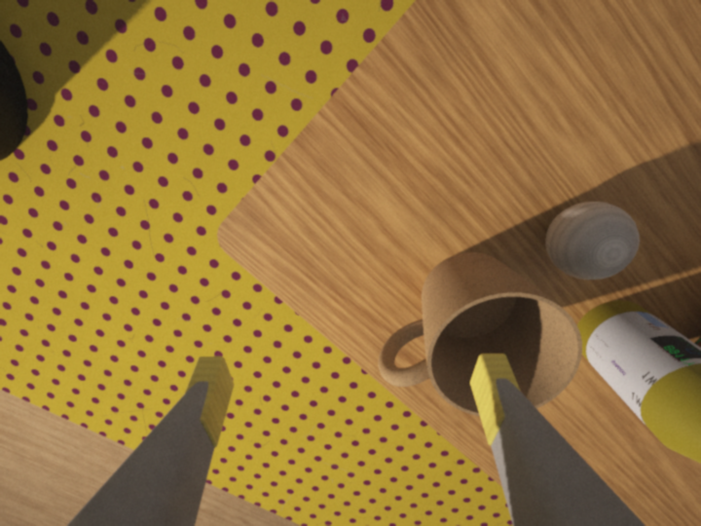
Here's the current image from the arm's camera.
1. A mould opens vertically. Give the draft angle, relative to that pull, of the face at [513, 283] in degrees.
4°
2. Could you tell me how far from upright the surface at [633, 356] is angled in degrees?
0°
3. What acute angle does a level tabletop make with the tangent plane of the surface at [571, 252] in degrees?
50°
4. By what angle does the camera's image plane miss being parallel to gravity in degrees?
68°
